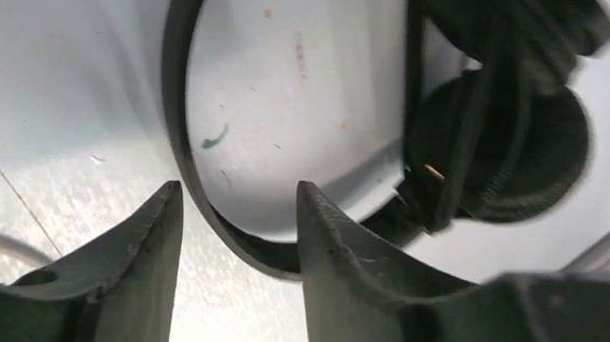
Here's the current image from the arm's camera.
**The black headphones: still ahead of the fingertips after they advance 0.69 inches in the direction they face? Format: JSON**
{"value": true}

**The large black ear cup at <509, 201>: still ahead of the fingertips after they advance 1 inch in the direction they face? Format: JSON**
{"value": false}

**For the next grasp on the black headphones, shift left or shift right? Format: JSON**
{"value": "right"}

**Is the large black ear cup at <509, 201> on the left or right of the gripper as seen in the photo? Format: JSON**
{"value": "right"}

